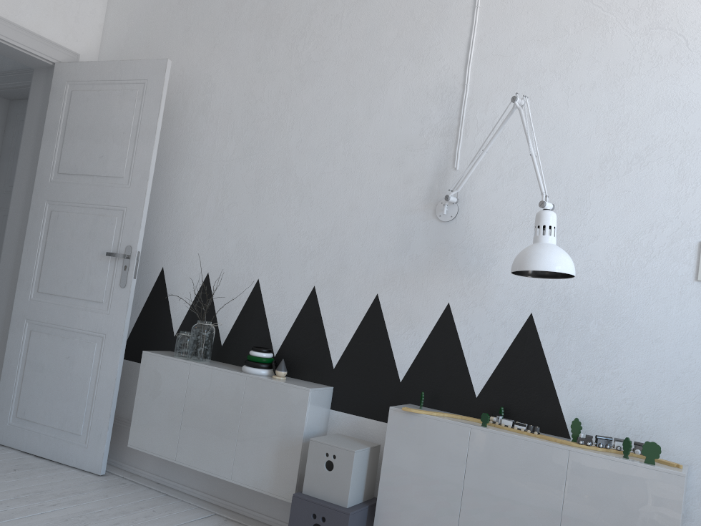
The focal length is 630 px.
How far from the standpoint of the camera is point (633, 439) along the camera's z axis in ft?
6.79

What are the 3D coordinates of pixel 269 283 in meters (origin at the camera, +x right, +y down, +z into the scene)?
(-0.37, 0.10, 2.90)

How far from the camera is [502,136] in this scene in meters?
2.44

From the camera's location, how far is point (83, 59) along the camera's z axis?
3.68 m

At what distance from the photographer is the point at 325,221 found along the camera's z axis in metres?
2.79

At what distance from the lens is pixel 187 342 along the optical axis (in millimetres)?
2936

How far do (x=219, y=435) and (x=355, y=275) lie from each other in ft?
2.96

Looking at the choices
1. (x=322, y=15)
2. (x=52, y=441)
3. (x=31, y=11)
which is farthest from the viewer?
(x=31, y=11)

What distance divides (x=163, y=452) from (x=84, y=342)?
729 millimetres

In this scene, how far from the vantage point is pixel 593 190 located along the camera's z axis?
2240 millimetres

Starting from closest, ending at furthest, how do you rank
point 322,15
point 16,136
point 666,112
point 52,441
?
point 666,112, point 322,15, point 52,441, point 16,136

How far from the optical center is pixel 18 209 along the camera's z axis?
3.52m

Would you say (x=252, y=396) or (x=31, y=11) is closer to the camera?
(x=252, y=396)

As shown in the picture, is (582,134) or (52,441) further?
(52,441)

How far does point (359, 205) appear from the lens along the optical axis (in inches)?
107

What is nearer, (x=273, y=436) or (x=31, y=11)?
(x=273, y=436)

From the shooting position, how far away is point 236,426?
2670 millimetres

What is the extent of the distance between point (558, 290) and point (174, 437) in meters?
1.77

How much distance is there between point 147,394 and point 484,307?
1.62 meters

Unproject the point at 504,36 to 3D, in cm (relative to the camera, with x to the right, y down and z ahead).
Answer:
(60, -88, 249)

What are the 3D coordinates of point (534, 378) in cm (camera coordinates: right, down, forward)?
(66, 41, 225)

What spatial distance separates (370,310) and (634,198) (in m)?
1.08

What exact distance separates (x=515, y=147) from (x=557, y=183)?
0.72 feet
